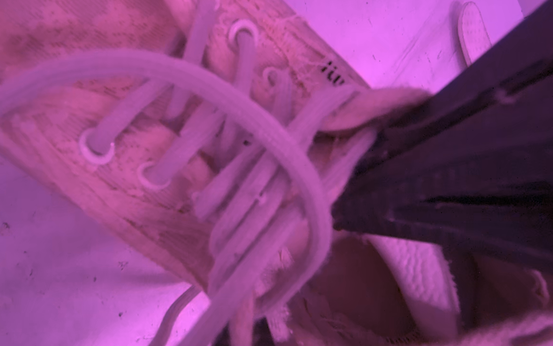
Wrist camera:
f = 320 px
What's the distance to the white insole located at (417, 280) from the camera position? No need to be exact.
The camera is 0.10 metres from the white insole located at (417, 280).

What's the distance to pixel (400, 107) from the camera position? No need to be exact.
Depth: 0.09 metres.

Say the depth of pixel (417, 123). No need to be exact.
I'd say 0.08 metres.

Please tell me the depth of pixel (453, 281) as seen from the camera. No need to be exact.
Roughly 0.10 metres.

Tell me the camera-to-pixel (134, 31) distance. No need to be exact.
That's 0.09 metres.

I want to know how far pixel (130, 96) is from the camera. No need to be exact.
It's about 0.07 metres away.

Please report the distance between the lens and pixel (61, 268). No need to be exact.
Depth: 0.13 metres.

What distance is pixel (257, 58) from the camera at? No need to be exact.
The depth is 0.09 metres.

